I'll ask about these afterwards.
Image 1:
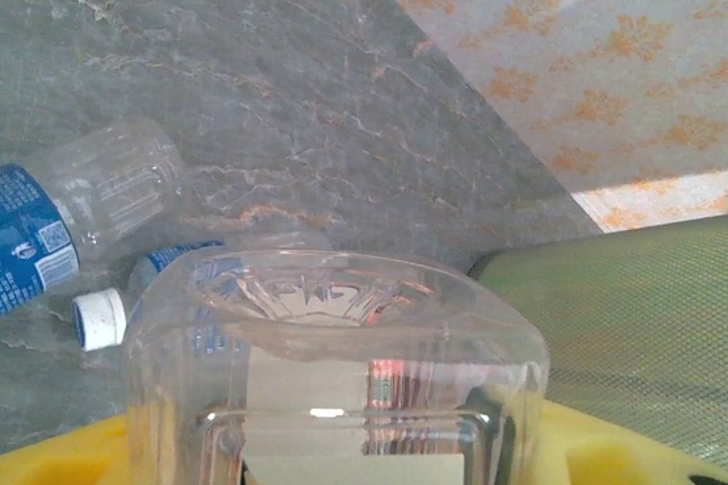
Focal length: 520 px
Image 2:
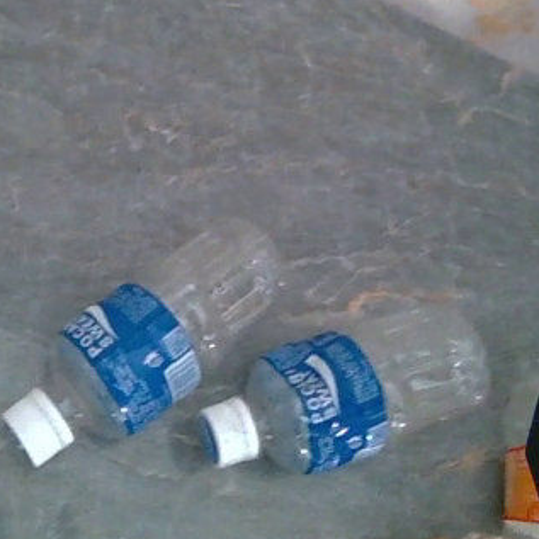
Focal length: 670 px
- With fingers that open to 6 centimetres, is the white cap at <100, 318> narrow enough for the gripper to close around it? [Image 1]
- yes
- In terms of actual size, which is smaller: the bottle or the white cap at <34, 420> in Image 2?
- the white cap
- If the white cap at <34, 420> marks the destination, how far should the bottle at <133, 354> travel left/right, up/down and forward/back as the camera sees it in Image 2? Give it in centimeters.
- left: 4.4 centimetres / down: 2.8 centimetres / back: 0.8 centimetres
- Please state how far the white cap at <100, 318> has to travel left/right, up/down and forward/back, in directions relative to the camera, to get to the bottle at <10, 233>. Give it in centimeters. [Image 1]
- left: 2.5 centimetres / up: 4.5 centimetres / back: 3.7 centimetres
